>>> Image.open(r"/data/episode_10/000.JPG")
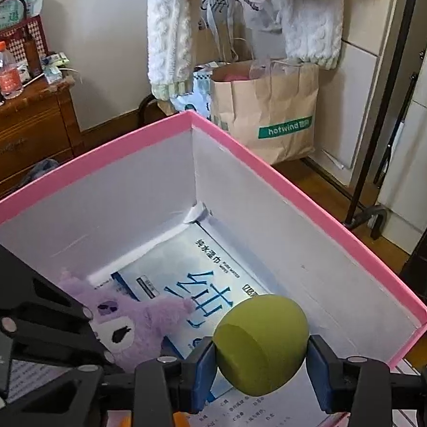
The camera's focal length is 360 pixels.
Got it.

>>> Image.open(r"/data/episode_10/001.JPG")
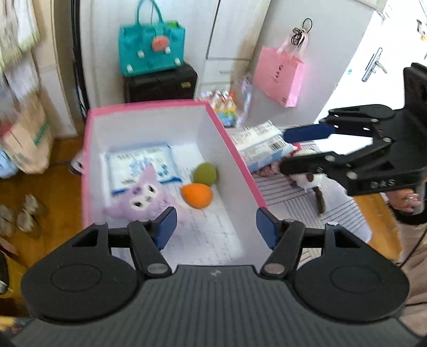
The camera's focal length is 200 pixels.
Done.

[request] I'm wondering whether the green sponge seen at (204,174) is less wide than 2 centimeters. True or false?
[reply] False
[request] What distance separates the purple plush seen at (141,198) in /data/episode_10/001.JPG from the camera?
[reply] 27.3 centimeters
